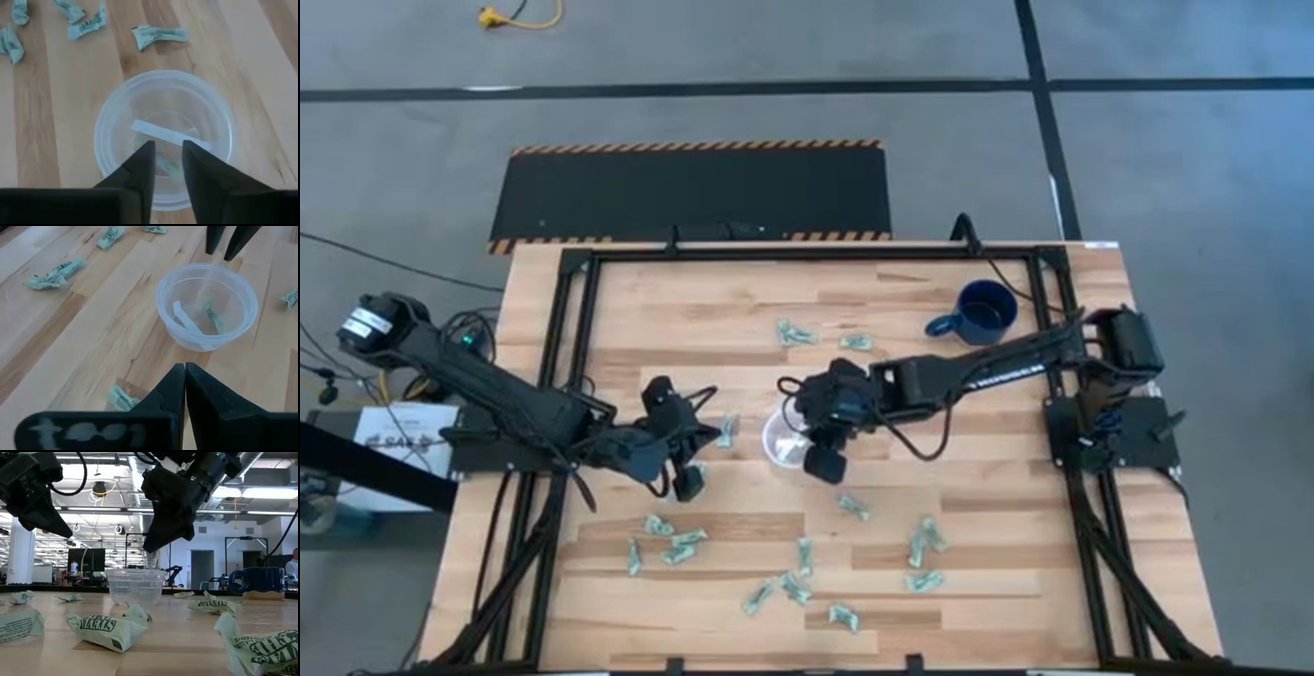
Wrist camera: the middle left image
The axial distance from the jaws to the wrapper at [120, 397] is 7.7 cm.
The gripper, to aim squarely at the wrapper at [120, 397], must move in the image down.
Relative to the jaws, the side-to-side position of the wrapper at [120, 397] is 5.8 cm left.
